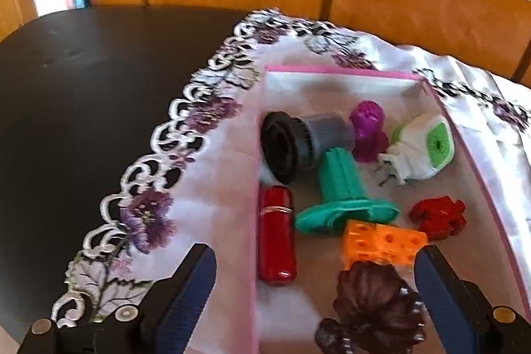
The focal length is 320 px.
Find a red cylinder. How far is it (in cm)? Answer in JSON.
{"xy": [276, 237], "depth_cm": 20.9}
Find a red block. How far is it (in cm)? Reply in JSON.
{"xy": [438, 217], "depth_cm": 24.0}
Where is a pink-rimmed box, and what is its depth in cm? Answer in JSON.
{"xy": [471, 186], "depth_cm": 26.6}
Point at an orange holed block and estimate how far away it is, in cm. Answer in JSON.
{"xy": [382, 239], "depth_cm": 21.4}
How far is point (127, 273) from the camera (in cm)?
19.7
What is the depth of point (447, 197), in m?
0.254
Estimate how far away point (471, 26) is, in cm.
47.6
